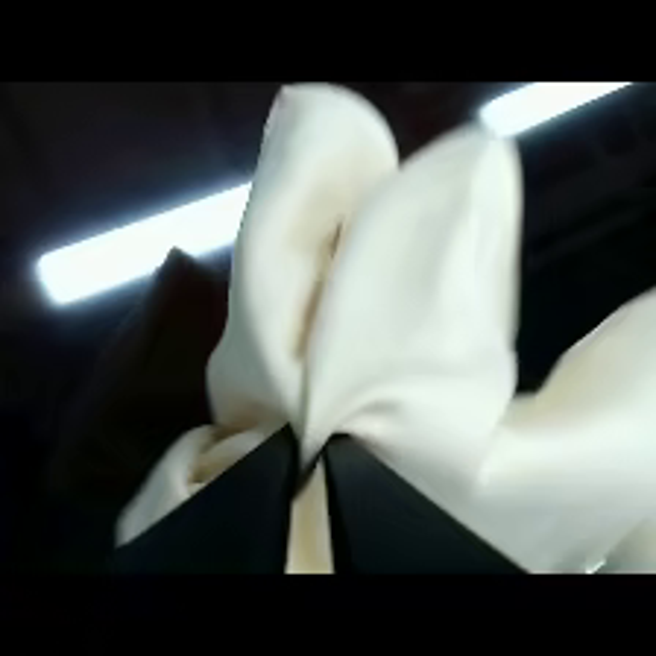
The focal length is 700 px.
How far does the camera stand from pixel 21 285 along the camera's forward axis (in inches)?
18.30

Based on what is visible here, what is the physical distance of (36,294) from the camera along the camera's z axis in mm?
468

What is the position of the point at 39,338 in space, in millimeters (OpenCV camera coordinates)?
(-176, -1, 464)

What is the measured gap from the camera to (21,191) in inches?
18.59

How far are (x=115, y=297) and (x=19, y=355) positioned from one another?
7.4 centimetres

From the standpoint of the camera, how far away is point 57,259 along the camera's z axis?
1.566ft

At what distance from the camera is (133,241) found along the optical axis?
0.497m

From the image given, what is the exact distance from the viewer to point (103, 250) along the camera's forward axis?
0.489m

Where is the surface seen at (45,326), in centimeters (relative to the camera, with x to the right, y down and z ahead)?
(-17.3, -0.8, 46.7)

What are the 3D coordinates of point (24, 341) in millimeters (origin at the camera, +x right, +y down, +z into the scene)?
(-184, 1, 460)

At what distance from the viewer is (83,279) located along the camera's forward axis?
481mm

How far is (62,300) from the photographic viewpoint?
1.558 ft

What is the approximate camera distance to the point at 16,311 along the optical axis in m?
0.461
